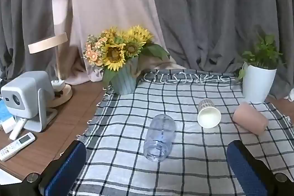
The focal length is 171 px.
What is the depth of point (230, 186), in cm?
31.4
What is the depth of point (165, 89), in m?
0.730
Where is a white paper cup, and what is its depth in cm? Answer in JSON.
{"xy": [208, 114], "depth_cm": 48.5}
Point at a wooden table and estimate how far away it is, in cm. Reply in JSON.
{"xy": [47, 149], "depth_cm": 42.6}
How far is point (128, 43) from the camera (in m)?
0.561
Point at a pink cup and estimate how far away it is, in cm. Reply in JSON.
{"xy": [250, 119], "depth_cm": 44.6}
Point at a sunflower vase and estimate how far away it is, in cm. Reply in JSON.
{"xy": [124, 78], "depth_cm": 65.9}
